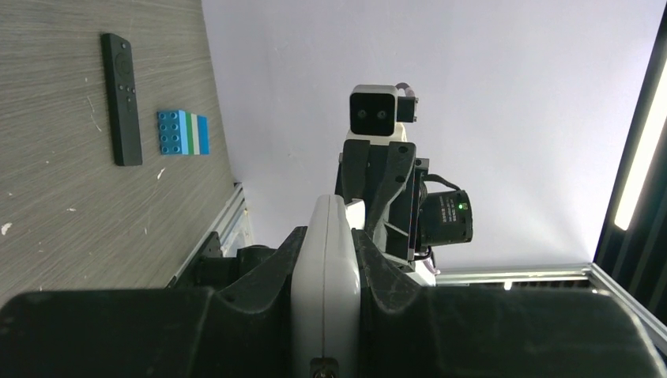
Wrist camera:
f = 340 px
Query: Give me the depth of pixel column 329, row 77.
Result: around 29.3 in
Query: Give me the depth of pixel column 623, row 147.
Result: around 31.8 in
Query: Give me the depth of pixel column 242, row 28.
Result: around 27.3 in
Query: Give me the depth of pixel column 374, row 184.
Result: around 11.0 in
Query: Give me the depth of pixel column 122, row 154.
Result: around 15.5 in
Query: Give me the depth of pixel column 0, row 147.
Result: around 10.4 in
